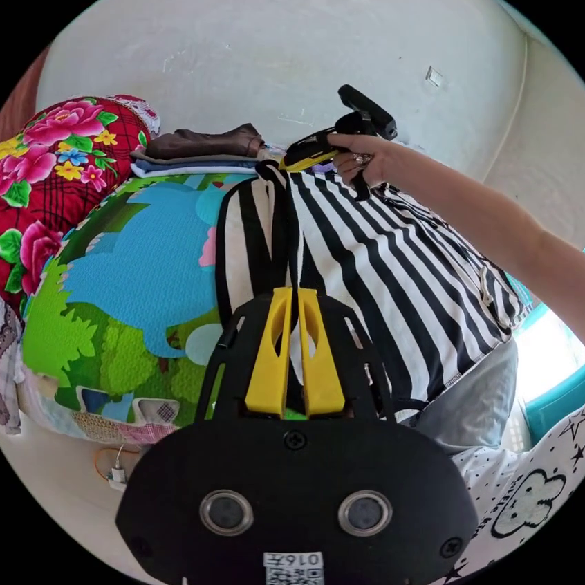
Q: how much deeper in the frame is point column 193, row 368 than point column 339, row 377
A: 15.4 cm.
Q: which is nearer, point column 188, row 245 or point column 317, row 409
A: Point column 317, row 409.
Q: Point column 188, row 143 closer than point column 361, row 401? (yes/no)
A: No.
Q: Would point column 418, row 362 be more than 50 cm from the camera in this shot? (yes/no)
A: No.
